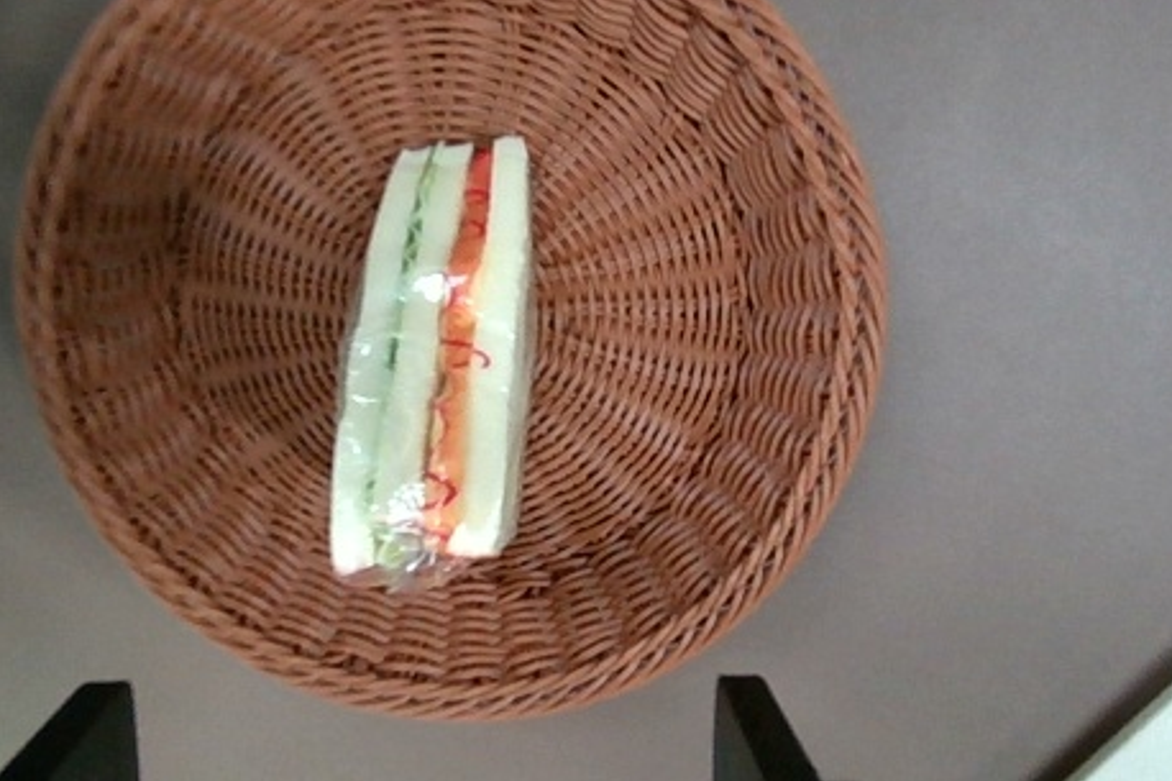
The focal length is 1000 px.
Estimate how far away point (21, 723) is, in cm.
44.1
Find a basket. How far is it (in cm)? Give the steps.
Pixel: (753, 300)
Edges: (16, 290), (886, 290)
Size in pixels = 886 − 16 = 870 px
True size ≈ 29.0 cm
Distance from the camera = focal length × true size ÷ size in pixels = 1000 × 29.0 ÷ 870 = 33.3 cm
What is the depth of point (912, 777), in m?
0.42
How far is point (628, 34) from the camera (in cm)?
33.7
